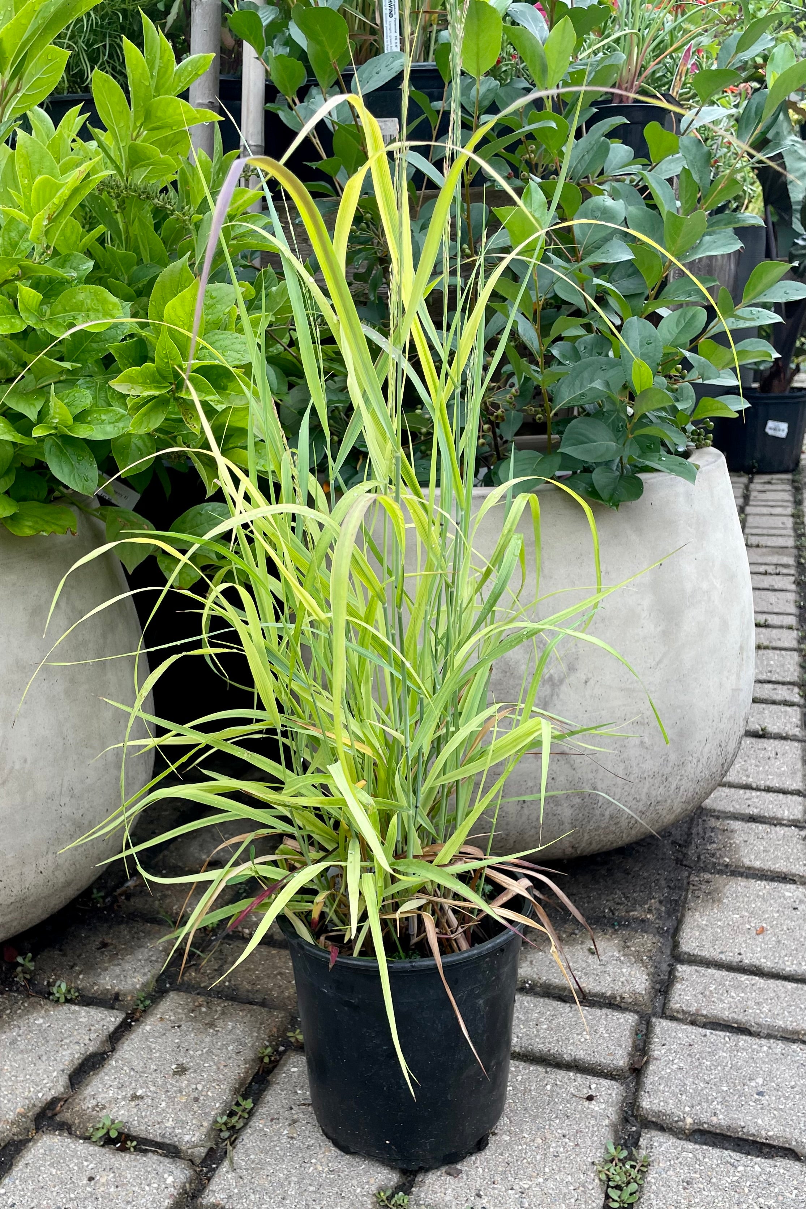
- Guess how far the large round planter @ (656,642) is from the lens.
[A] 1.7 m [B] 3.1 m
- [A]
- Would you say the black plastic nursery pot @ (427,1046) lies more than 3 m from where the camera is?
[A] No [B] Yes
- [A]
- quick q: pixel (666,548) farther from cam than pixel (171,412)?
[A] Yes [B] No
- [A]
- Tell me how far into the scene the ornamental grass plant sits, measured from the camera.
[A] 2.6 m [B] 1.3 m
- [B]
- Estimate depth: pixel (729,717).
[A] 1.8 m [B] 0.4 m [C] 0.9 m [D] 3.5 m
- [A]
